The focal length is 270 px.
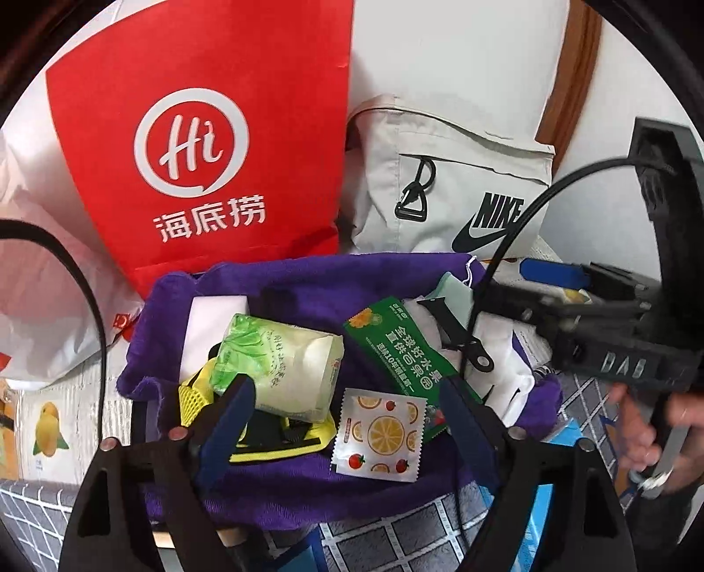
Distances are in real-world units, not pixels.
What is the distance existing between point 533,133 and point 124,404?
0.78m

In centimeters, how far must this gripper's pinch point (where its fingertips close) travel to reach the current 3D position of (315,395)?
2.7

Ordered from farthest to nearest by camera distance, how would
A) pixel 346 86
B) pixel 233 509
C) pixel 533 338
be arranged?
pixel 533 338 → pixel 346 86 → pixel 233 509

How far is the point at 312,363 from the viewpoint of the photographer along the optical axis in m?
0.15

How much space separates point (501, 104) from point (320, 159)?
398mm

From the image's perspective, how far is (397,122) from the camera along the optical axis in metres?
0.21

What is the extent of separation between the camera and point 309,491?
14.1 centimetres

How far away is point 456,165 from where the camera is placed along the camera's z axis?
23.0 centimetres

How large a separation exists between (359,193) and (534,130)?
0.48 meters

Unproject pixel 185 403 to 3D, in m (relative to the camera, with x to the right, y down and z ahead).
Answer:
(-0.104, 0.064, 0.142)

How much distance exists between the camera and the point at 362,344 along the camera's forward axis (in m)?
0.22

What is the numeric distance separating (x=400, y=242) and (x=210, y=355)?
0.20 meters

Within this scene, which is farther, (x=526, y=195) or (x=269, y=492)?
(x=526, y=195)

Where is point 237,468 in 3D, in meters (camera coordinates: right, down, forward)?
(-0.073, 0.109, 0.144)

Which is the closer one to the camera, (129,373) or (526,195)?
(129,373)

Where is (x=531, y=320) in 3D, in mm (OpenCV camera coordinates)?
(93, 8, 114)

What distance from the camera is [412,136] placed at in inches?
8.49

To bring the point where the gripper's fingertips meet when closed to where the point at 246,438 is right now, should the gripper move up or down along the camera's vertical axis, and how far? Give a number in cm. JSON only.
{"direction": "down", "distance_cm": 4.9}

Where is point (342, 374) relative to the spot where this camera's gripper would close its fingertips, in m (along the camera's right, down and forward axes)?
(-0.004, 0.022, 0.082)

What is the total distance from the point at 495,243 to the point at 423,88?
235 millimetres

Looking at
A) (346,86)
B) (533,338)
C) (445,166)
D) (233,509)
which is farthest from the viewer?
(533,338)

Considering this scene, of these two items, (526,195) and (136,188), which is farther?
(526,195)

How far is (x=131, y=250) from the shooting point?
18.5 centimetres

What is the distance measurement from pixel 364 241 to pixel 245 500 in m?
0.26

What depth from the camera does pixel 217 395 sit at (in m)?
0.15

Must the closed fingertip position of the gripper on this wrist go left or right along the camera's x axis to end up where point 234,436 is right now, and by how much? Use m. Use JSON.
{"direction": "left", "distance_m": 0.041}

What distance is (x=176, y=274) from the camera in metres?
0.22
